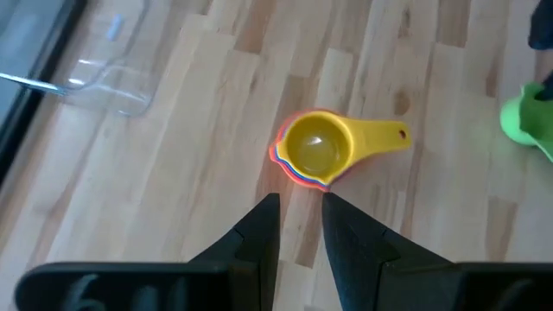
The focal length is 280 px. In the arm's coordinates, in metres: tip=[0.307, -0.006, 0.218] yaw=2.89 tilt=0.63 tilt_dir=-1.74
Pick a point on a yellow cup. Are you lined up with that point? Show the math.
Yellow cup: at (315, 148)
Going straight down, the gripper lands at: (299, 227)
Error right in the image ≈ 0.020 m
Error up in the image ≈ 0.084 m
Image right, in the arm's axes = (cos(yaw), sin(yaw)) = (cos(2.89), sin(2.89)) = (-0.969, 0.249)
Image up, in the arm's axes = (-sin(yaw), cos(yaw)) = (-0.249, -0.969)
Move = error right * image right + error up * image up = 0.020 * (-0.969, 0.249) + 0.084 * (-0.249, -0.969) = (-0.040, -0.076) m
New position = tip + move = (0.307, -0.006) + (-0.040, -0.076) = (0.267, -0.082) m
Length of the move = sqrt((-0.040)^2 + (-0.076)^2) = 0.086 m
Lined up (within 0.02 m)? 0.086 >= 0.02, so no
